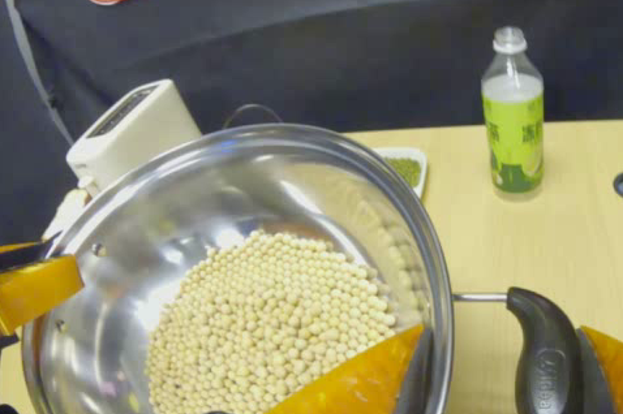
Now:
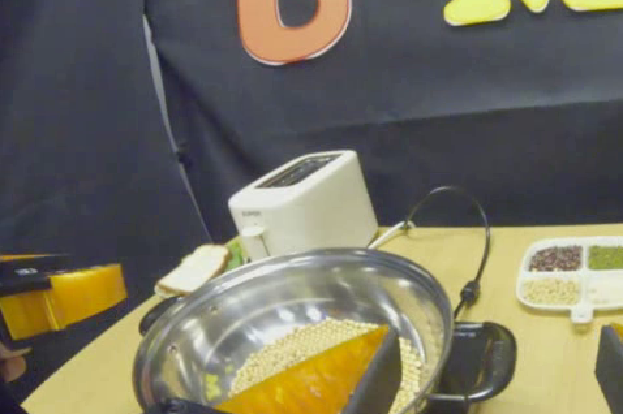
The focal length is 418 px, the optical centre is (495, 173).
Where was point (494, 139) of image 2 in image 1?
[304, 49]
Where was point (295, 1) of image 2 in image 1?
out of view
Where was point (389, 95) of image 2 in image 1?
[207, 17]
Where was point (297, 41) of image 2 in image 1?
out of view
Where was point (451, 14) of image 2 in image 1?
out of view
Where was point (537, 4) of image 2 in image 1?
out of view
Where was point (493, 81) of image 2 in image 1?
out of view
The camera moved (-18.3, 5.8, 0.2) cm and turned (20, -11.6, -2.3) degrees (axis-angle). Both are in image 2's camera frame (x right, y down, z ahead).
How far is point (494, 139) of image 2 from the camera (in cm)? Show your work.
Same point in image 1: (304, 49)
Lens distortion: too large to triangulate
Depth ≈ 74.0 cm
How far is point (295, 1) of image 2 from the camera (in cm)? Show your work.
Same point in image 1: out of view, so can't triangulate
Depth ≈ 68.5 cm
